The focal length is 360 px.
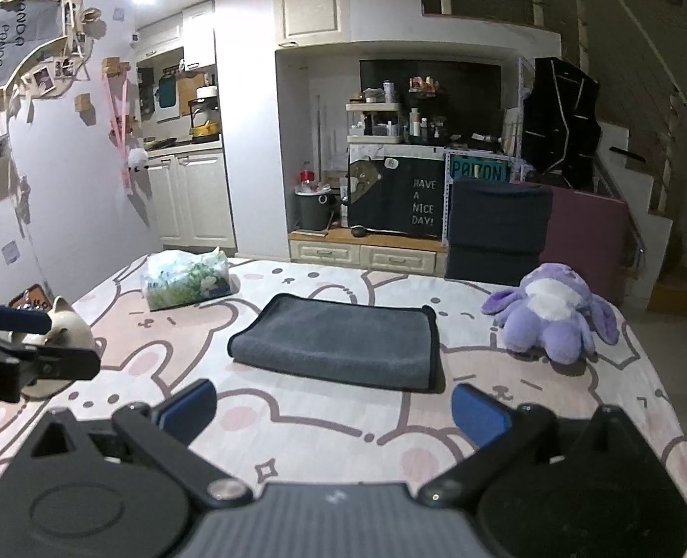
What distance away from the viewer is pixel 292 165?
94.42 inches

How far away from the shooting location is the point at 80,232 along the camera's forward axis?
97.7 centimetres

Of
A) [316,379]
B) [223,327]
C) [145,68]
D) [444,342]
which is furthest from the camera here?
[145,68]

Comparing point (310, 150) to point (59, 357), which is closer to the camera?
point (59, 357)

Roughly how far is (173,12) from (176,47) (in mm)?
297

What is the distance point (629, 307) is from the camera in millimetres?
1960

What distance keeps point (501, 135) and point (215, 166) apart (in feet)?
6.524

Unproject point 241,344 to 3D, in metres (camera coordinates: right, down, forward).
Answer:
(-0.150, 0.095, 0.514)

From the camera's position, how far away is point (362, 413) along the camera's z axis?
1.415 feet

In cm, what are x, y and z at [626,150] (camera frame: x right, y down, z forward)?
(165.5, -78.0, 155.5)

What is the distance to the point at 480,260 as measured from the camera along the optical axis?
132.3cm

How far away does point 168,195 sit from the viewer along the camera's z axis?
8.643ft

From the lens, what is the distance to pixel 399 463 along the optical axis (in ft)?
1.189

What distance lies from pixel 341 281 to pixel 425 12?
1772 millimetres

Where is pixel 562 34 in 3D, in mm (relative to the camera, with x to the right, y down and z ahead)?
(1223, -1387, 1409)

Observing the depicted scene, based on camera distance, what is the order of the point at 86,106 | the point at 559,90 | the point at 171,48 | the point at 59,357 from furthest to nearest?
the point at 171,48
the point at 559,90
the point at 86,106
the point at 59,357

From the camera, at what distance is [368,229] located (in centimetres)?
240.1

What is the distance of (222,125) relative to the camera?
2.233m

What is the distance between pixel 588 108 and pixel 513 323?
1.798 m

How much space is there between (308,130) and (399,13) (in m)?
1.132

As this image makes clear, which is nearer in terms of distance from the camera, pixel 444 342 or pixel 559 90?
pixel 444 342

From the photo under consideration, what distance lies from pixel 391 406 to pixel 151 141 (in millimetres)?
3244

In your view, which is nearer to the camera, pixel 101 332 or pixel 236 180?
pixel 101 332
